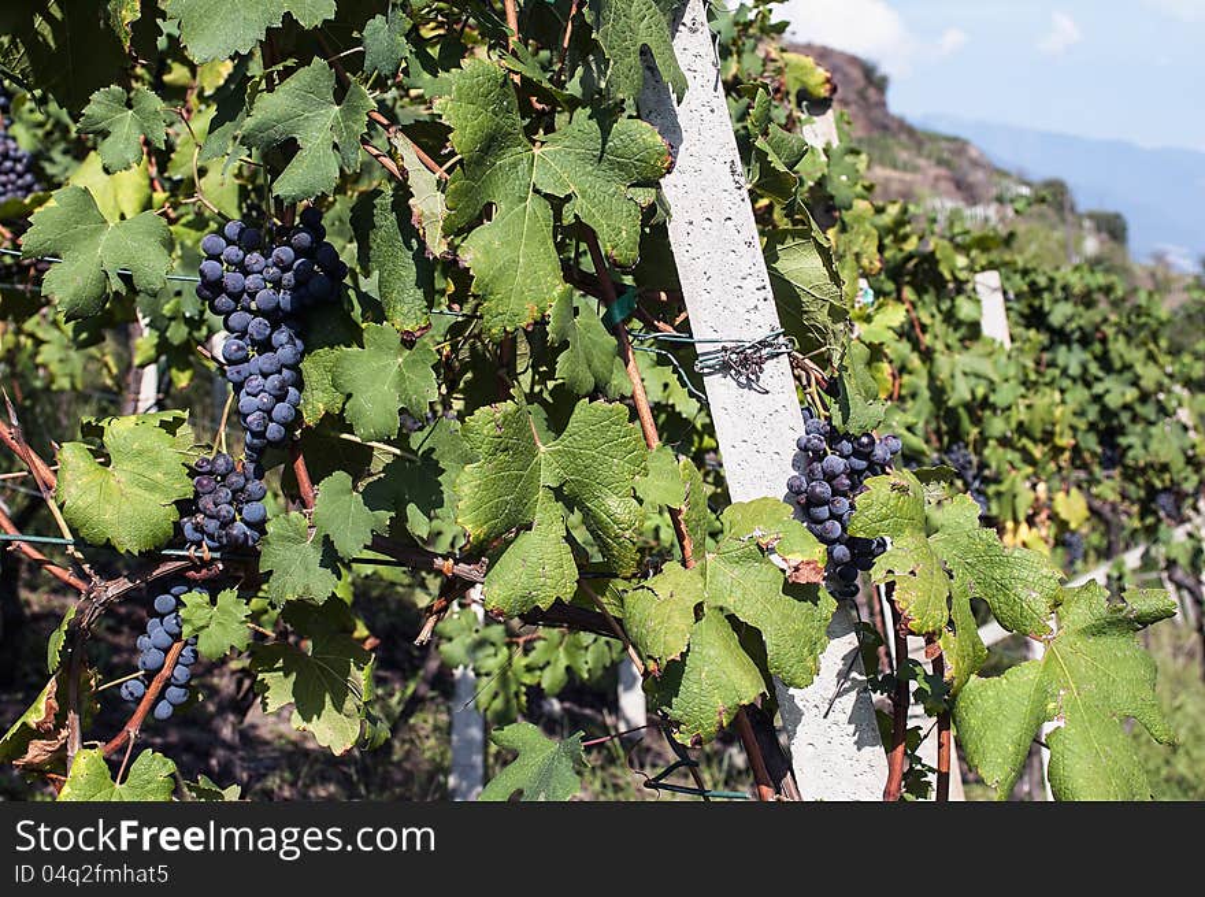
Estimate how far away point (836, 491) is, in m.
1.471
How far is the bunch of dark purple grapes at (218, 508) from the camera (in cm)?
154.6
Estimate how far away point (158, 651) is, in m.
1.622
